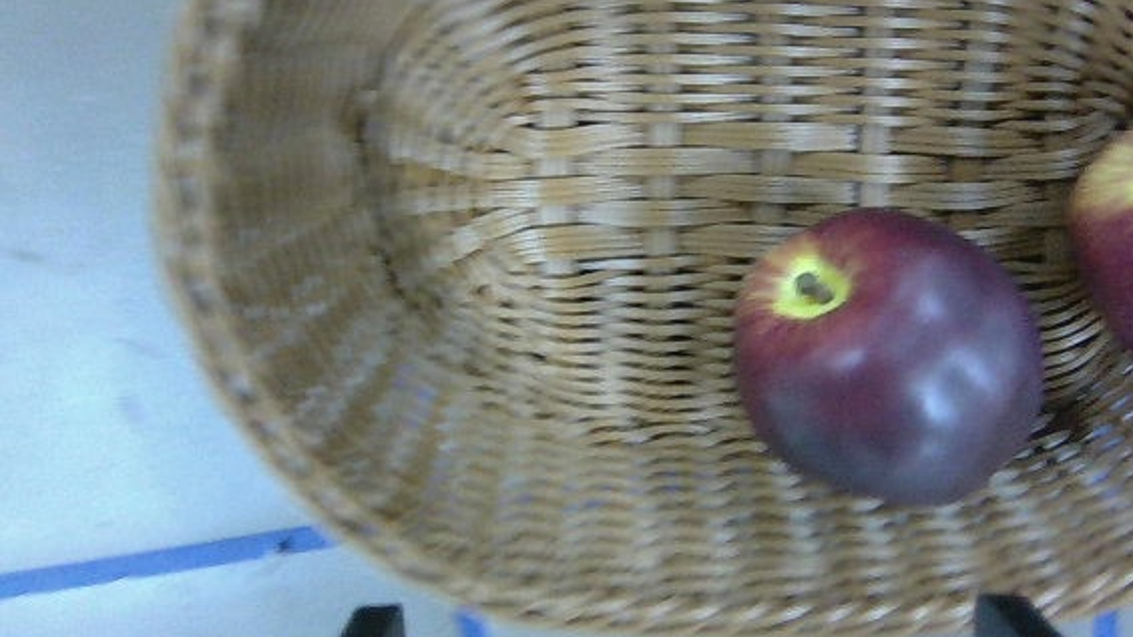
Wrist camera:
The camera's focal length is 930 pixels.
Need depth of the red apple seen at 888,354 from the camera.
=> about 23.9 cm
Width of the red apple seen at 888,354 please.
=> about 8.2 cm
